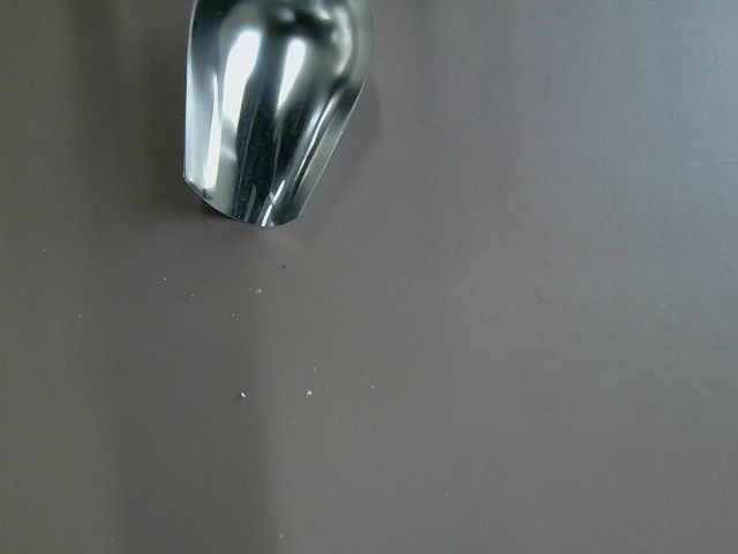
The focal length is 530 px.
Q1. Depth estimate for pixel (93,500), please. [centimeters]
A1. 31.6 cm

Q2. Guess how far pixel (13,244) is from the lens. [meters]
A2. 0.313 m

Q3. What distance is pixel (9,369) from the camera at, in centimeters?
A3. 31.3 cm

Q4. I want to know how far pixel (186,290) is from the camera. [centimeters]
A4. 31.6 cm

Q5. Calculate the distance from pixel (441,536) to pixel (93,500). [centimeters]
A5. 20.8 cm

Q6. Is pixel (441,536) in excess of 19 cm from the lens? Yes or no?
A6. yes

